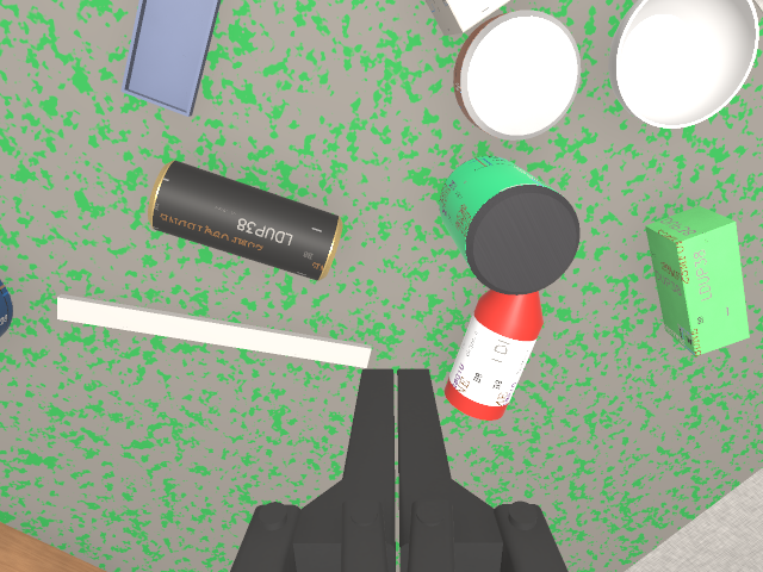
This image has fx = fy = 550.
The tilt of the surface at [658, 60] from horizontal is 0°.
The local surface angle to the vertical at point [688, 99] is 35°.
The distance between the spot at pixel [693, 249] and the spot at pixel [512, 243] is 17.7 cm.
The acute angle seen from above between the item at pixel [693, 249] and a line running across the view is 69°.
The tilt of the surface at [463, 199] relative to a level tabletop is 90°.
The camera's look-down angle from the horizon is 67°.
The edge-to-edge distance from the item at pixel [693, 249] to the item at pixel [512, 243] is 10.5 cm.
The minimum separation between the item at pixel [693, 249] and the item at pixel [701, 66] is 8.2 cm.
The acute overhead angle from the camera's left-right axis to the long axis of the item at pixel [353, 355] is 13°.
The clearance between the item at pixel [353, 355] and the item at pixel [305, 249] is 6.8 cm.
